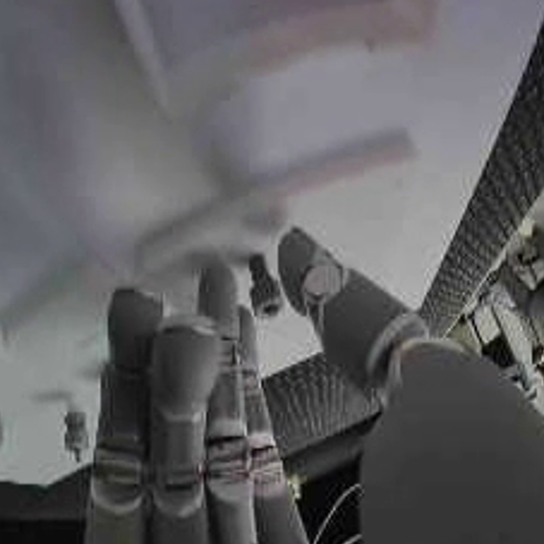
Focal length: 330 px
- Which of point (406, 53) and point (53, 449) is at the greater distance from the camera?
- Of point (406, 53) and point (53, 449), the more remote from the camera is point (53, 449).
- what is distance between point (406, 53) and point (34, 248)
I need it in cm.
- Going straight from point (406, 53) to point (34, 248) covers 13.1 centimeters.
- Depth of point (413, 283) from the viewer? I need it in cm.
- The estimated depth of point (413, 283) from the camera is 22.2 centimeters.
- Depth of point (377, 236) from the viewer? I need it in cm.
- The camera sees point (377, 236) at a depth of 16.2 centimeters.
- What is the depth separation between point (336, 29) and point (399, 264), the farther of the two? I need it in cm.
- The front-to-back separation from point (336, 29) back to point (399, 264) is 10.6 centimeters.
- For this image, determine the depth of point (34, 248). I need it in cm.
- Looking through the camera, point (34, 248) is about 9.8 centimeters away.
